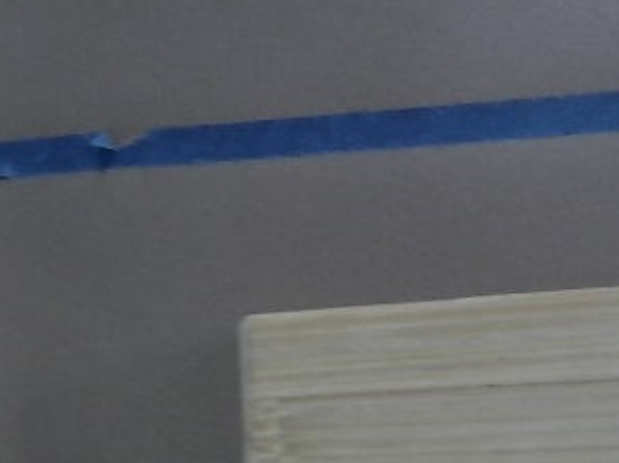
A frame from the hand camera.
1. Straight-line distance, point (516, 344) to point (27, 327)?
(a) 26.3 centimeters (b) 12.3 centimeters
b
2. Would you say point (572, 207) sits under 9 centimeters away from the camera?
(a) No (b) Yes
a
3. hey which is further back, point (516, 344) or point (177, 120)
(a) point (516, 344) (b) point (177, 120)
b
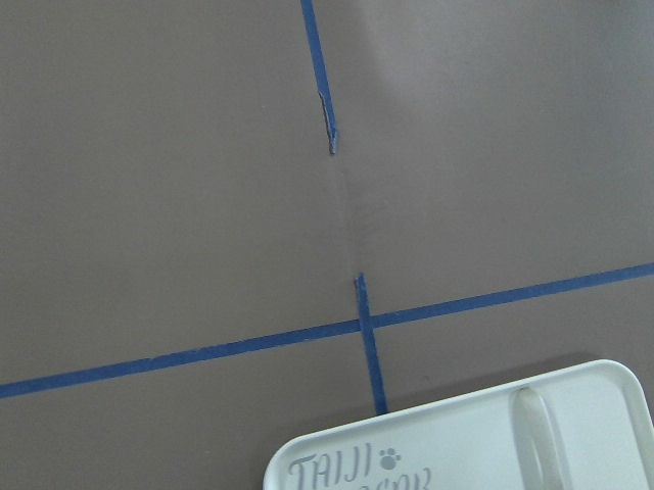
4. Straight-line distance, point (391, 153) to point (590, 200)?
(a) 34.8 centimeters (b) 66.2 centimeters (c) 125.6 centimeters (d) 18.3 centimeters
d
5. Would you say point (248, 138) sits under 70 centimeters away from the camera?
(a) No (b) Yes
b
